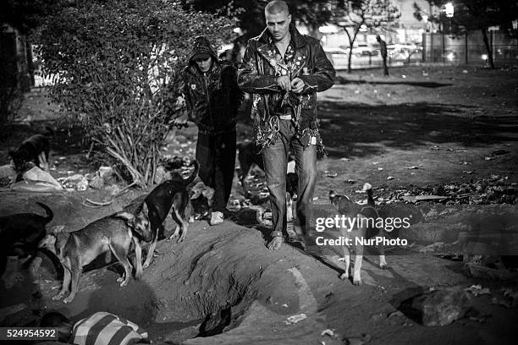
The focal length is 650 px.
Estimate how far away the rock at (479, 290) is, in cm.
463.7
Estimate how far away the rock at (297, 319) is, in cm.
501.2
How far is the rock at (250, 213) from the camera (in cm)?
785.2
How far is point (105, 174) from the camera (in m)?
10.109
